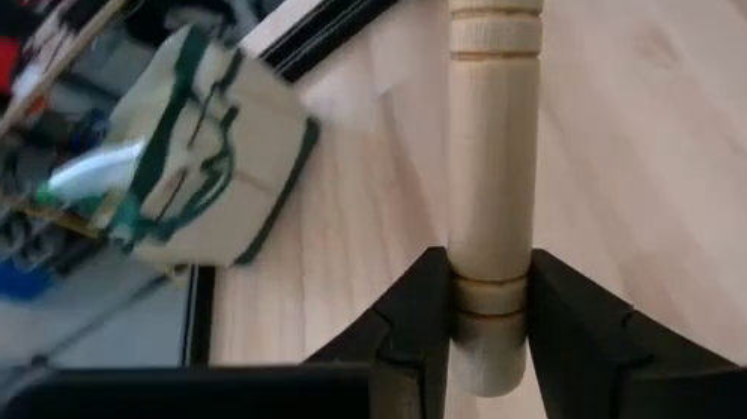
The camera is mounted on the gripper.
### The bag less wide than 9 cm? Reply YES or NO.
NO

